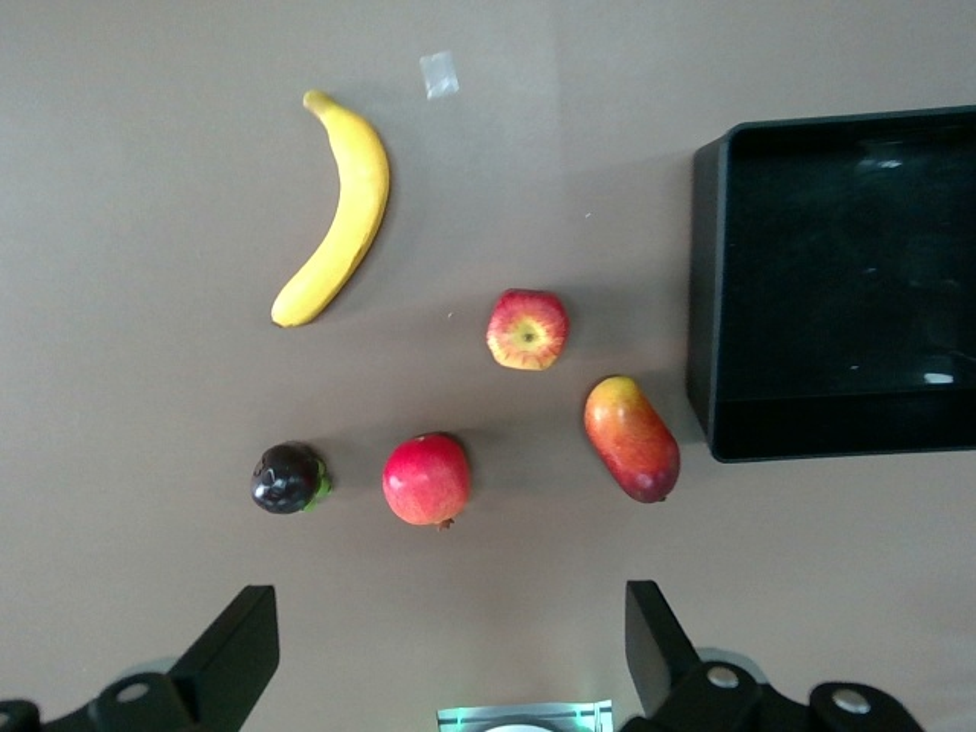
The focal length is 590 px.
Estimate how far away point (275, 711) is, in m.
0.67
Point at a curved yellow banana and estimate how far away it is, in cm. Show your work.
Position in the image: (316, 282)
Edge pixels: (320, 311), (351, 112)
Size in pixels = √((351 - 320)² + (311 - 112)²) = 201 px
Actual size ≈ 15.8 cm
Depth = focal length · actual size / size in pixels = 590 · 15.8 / 201 = 46.4 cm
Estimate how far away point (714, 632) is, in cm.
61.5
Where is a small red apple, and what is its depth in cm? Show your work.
Position in the image: (529, 321)
Edge pixels: (523, 367), (532, 290)
Size in pixels = √((532 - 523)² + (367 - 290)²) = 78 px
Actual size ≈ 6.1 cm
Depth = focal length · actual size / size in pixels = 590 · 6.1 / 78 = 46.1 cm
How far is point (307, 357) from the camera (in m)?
0.53
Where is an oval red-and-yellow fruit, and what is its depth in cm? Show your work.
Position in the image: (629, 433)
Edge pixels: (596, 386), (667, 492)
Size in pixels = √((667 - 596)² + (492 - 386)²) = 128 px
Actual size ≈ 11.2 cm
Depth = focal length · actual size / size in pixels = 590 · 11.2 / 128 = 51.6 cm
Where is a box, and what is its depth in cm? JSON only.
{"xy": [831, 319], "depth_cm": 51.1}
